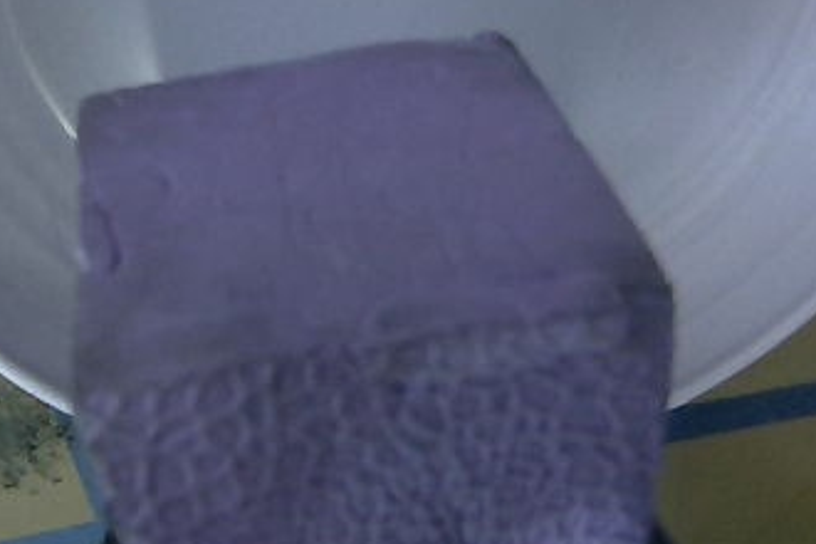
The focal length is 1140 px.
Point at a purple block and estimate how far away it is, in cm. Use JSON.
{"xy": [364, 401], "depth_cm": 10.4}
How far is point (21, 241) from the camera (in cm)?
20.5
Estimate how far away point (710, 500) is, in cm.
26.8
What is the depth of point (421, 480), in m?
0.109
